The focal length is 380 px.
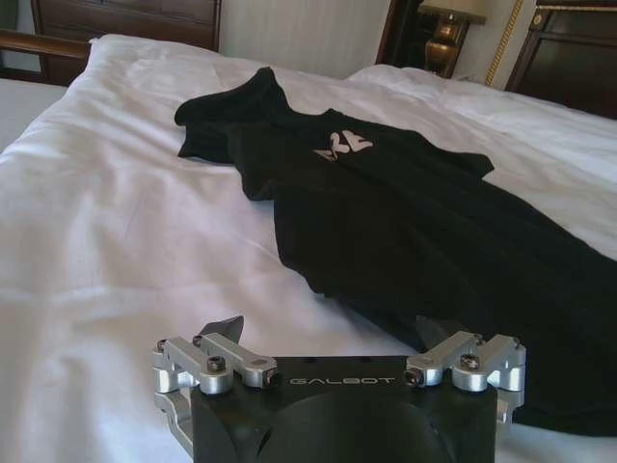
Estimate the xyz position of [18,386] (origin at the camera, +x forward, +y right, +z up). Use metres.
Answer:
(0.191, -0.147, -0.076)

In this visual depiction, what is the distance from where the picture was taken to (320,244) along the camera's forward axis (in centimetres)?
31.7

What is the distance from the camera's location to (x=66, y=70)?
253.7cm

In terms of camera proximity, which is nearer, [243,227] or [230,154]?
[243,227]

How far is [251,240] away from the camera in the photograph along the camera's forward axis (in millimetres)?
331

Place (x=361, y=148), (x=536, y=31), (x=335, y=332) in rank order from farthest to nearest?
(x=536, y=31) > (x=361, y=148) > (x=335, y=332)

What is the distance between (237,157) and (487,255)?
0.288 m

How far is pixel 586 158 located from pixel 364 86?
858 millimetres

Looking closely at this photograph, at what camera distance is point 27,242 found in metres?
0.273

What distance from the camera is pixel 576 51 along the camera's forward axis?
6.109ft

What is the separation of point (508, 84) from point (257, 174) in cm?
231.2

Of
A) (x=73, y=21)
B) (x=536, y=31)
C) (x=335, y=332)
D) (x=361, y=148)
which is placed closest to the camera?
(x=335, y=332)

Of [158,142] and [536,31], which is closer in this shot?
[158,142]

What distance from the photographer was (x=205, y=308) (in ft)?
0.848

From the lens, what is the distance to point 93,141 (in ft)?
1.529

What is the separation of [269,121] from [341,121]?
0.199 metres

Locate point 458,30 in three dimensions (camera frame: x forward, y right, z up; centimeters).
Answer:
(261.0, 103.3, 143.2)

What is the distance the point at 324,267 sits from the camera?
0.292m

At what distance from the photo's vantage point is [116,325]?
233mm

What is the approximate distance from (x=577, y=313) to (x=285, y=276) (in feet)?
0.823

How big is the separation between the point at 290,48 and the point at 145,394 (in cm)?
364.7

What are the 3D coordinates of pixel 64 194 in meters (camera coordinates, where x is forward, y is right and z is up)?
(0.338, -0.220, 0.038)

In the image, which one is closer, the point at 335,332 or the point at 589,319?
the point at 335,332
